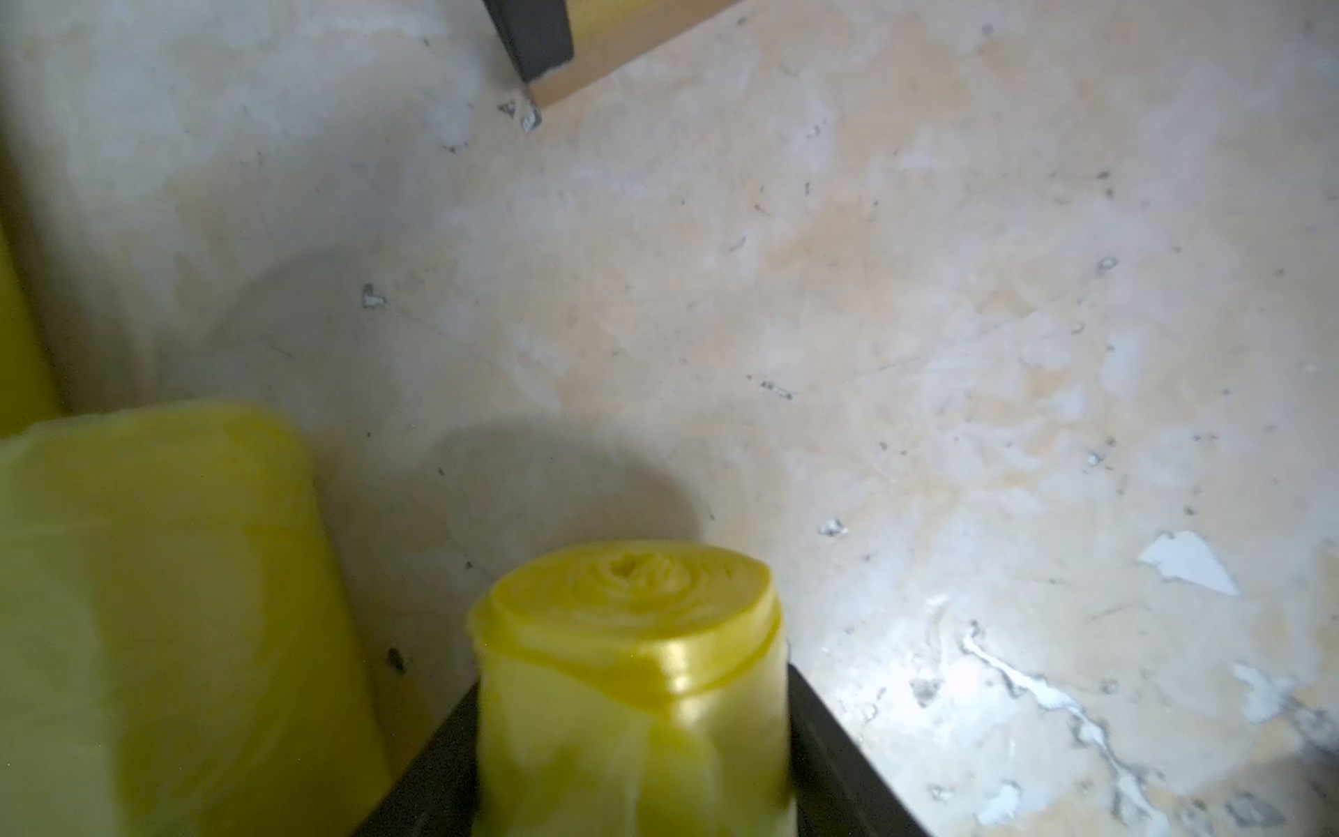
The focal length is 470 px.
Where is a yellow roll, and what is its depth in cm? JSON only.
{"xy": [630, 640], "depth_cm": 6.0}
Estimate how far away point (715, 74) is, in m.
0.11
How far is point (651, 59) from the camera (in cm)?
11.3
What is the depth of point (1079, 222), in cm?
10.7
